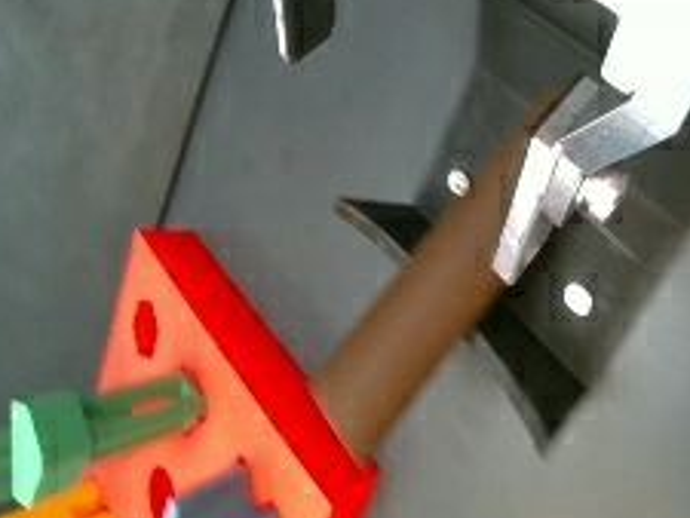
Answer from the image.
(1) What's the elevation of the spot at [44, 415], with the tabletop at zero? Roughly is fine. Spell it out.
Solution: fourteen centimetres
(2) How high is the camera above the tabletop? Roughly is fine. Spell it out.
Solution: twenty-five centimetres
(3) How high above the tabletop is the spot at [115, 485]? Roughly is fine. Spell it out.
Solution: five centimetres
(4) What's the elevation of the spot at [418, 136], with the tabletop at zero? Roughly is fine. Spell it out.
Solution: zero centimetres
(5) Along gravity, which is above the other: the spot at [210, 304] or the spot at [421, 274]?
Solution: the spot at [421, 274]
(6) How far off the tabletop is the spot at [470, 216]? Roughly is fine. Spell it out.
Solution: six centimetres
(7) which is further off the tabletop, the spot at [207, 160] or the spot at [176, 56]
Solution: the spot at [176, 56]
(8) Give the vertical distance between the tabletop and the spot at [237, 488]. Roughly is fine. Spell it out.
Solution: six centimetres
